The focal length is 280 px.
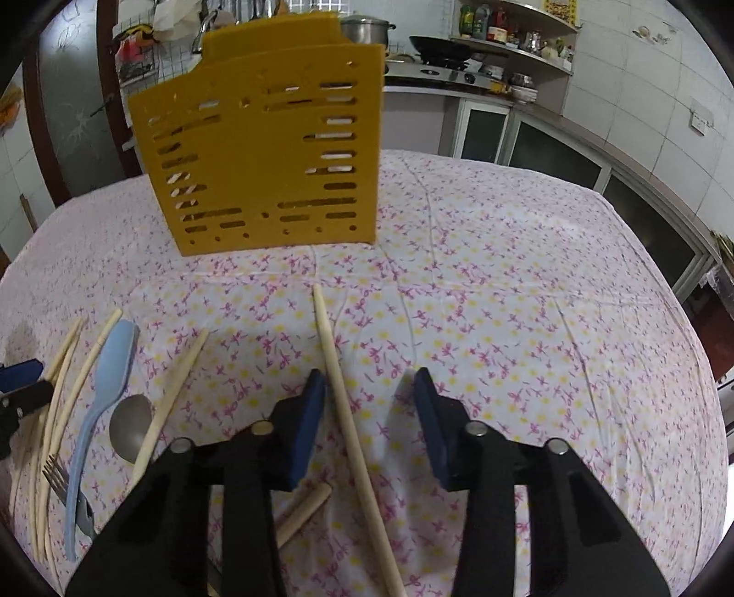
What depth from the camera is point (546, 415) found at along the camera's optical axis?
0.112 meters

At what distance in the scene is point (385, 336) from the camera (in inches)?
5.62

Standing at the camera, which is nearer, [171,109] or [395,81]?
[171,109]

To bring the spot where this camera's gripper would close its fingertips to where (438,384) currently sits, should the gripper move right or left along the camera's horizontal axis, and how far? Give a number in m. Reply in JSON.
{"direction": "right", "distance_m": 0.032}

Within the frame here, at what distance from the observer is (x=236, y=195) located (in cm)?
15.4

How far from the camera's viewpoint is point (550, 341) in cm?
14.0

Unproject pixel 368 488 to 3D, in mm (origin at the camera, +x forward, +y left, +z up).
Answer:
(94, 0, -74)

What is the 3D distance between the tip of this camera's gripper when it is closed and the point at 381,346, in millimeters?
18

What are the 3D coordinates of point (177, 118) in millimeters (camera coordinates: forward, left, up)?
(107, 108, 103)

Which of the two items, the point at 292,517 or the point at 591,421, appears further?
the point at 591,421

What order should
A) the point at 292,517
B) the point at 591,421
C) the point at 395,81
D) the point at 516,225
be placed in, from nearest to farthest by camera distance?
the point at 292,517 < the point at 591,421 < the point at 516,225 < the point at 395,81

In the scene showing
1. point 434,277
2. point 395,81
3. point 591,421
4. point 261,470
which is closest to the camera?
point 261,470

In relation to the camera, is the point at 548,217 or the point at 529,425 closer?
the point at 529,425

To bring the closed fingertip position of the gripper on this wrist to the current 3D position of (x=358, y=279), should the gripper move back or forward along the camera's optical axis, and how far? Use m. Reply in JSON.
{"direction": "forward", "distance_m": 0.038}

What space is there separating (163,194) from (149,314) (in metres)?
0.080

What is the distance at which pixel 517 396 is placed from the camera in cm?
12.0

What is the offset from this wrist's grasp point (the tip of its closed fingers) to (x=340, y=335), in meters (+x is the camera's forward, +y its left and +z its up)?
(0.013, 0.015, 0.019)

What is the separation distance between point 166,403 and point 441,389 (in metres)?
0.137

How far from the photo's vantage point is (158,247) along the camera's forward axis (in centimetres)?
19.0

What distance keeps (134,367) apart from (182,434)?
0.057m

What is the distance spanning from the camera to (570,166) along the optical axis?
33.40 inches

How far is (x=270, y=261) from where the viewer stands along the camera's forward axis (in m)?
0.178

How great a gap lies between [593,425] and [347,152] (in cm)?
20.5

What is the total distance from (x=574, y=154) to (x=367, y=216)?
3.845 feet

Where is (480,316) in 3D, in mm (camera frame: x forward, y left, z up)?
(152, -63, -9)

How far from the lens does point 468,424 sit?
0.077 meters

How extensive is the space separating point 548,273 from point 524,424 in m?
0.119
